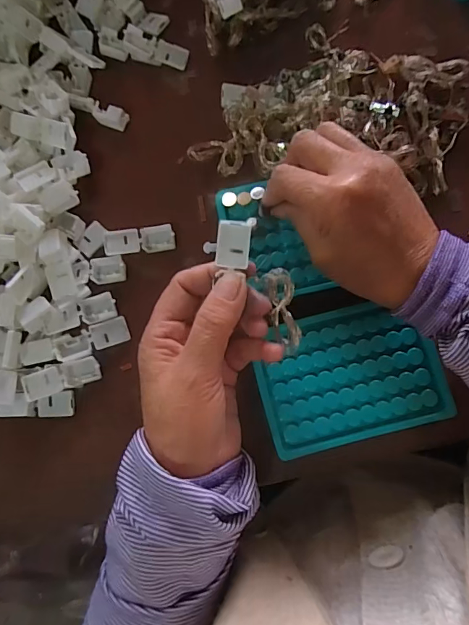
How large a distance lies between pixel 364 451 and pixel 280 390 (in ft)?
0.608

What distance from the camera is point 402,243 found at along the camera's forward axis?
251 mm

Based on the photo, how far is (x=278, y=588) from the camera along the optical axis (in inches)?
10.20

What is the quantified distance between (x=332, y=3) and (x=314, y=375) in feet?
1.069

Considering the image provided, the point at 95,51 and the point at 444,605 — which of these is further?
the point at 95,51

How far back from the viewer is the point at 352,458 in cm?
43.4

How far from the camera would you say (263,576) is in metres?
0.268

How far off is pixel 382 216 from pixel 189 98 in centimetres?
22.5

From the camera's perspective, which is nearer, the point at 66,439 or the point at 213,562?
the point at 213,562

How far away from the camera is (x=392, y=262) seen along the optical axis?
10.00 inches

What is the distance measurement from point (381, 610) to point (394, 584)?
25mm

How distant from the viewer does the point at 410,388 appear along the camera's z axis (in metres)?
0.312

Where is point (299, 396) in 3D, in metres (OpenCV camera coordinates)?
(0.049, 0.063, 0.316)

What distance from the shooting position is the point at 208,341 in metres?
0.235

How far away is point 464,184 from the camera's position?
34.2 centimetres

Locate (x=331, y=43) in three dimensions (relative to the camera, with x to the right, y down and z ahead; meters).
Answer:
(0.085, -0.235, 0.368)

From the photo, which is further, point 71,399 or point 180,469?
point 71,399

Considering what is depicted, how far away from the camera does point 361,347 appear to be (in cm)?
31.9

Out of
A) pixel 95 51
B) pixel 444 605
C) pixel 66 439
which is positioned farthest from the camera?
pixel 95 51

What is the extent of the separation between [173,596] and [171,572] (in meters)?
0.017

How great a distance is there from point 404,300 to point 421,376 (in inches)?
3.17

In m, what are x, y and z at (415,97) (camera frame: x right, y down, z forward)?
(0.142, -0.170, 0.332)

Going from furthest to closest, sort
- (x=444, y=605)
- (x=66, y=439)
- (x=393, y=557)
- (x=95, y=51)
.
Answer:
1. (x=95, y=51)
2. (x=66, y=439)
3. (x=393, y=557)
4. (x=444, y=605)
